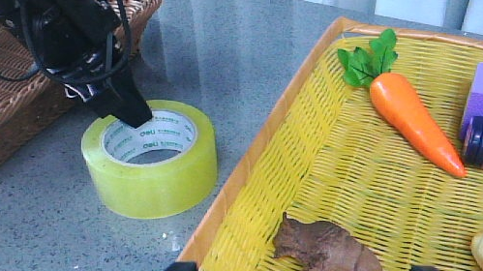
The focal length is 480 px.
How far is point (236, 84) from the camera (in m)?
0.57
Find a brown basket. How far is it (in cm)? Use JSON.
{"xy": [30, 104], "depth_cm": 44.4}
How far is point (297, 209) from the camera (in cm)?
40.9
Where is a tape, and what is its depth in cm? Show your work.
Pixel: (157, 189)
Opposite edges: (93, 182), (214, 138)
Apparent span = sqrt((214 - 93)^2 + (182 - 138)^2) = 129 px
Real span ≈ 10.7 cm
Depth = focal length * real span / apparent span = 480 * 10.7 / 129 = 39.8 cm
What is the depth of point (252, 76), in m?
0.58
